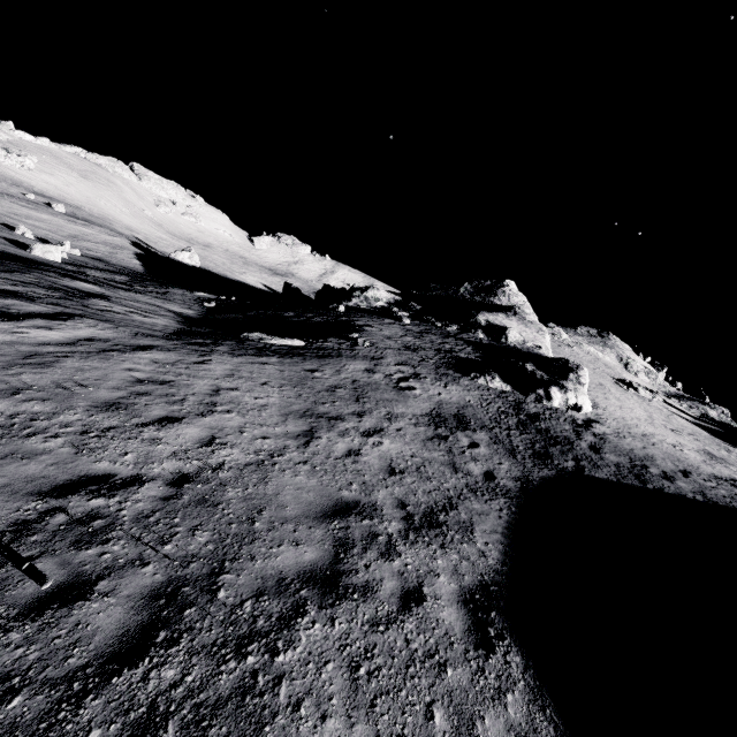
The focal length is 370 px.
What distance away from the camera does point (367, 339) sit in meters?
22.5

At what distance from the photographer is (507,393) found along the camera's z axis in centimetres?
1966

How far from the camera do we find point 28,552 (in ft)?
14.2

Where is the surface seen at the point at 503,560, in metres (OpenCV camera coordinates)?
(2.50, 3.54, 6.80)

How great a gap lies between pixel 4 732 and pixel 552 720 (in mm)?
5221

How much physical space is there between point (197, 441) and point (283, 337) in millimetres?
10956

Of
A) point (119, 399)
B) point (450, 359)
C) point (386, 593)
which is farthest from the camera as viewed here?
point (450, 359)

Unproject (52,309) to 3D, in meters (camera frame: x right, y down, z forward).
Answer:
(-9.88, -1.85, 11.52)

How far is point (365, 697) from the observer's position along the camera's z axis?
378cm

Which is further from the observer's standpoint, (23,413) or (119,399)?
(119,399)

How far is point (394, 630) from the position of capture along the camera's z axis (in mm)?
4629

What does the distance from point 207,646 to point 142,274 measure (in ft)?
146

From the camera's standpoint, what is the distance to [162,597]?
420 cm

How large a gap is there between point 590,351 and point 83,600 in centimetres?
5486

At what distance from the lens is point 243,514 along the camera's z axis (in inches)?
230

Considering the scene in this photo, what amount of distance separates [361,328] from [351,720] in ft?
74.0

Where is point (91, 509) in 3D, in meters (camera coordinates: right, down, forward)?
(-3.86, 1.97, 5.14)

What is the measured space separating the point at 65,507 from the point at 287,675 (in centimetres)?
377

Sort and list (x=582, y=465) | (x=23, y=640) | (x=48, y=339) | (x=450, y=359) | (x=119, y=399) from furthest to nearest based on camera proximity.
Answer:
(x=450, y=359)
(x=582, y=465)
(x=48, y=339)
(x=119, y=399)
(x=23, y=640)

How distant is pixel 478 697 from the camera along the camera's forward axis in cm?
416

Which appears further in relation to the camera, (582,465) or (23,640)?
(582,465)

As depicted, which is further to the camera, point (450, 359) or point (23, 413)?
point (450, 359)

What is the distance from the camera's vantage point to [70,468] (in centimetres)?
568
